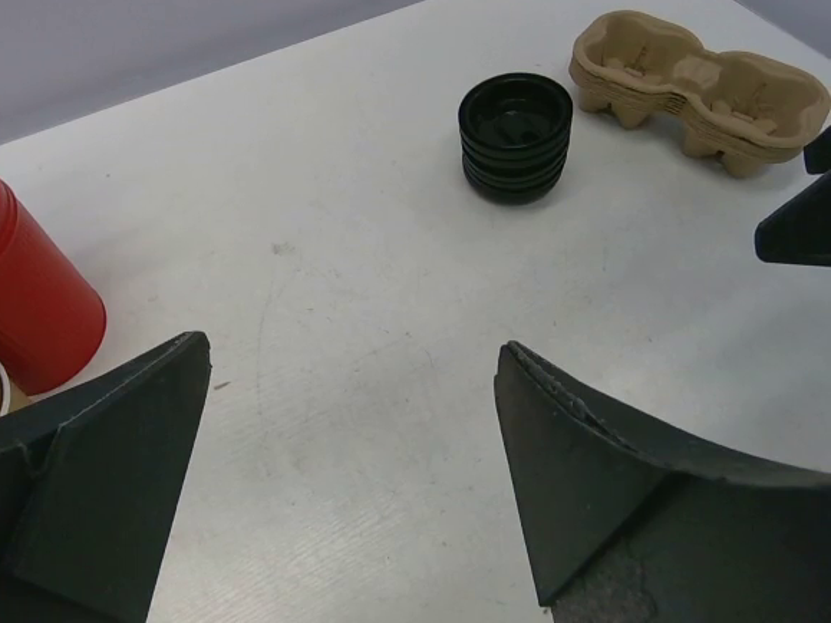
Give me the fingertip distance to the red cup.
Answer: About 0.292 meters straight-line.
